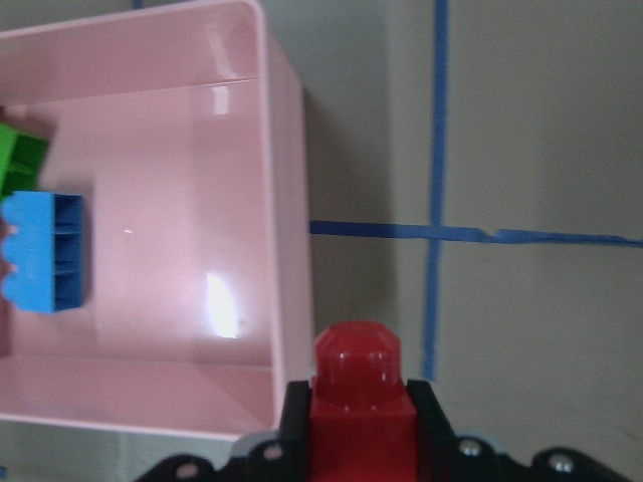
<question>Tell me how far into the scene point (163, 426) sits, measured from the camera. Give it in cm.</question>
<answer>roughly 27.0 cm</answer>
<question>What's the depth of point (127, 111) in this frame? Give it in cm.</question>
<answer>roughly 38.3 cm</answer>
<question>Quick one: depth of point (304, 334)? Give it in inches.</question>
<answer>roughly 12.6 in</answer>
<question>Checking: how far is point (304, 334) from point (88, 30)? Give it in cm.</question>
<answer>roughly 23.4 cm</answer>
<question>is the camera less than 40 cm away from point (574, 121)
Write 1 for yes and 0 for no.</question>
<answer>1</answer>
